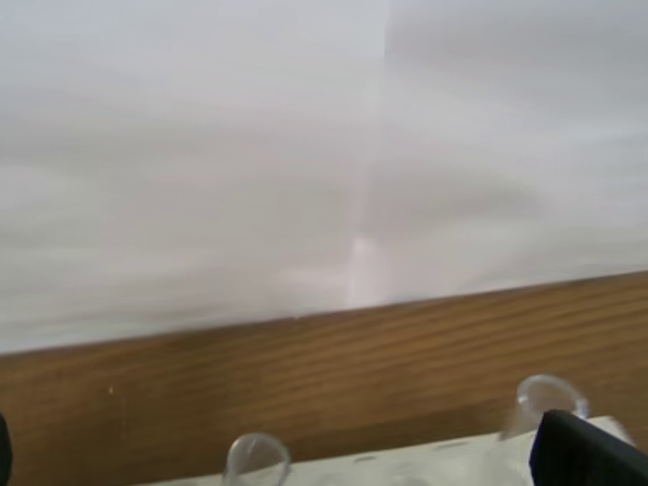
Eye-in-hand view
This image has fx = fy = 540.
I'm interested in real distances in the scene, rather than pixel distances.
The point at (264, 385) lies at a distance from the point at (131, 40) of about 19.6 cm.
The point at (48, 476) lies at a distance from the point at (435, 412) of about 20.7 cm.
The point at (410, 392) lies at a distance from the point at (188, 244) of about 15.1 cm.
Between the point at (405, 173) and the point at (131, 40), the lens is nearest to the point at (131, 40).
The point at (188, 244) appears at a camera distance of 29.4 cm.
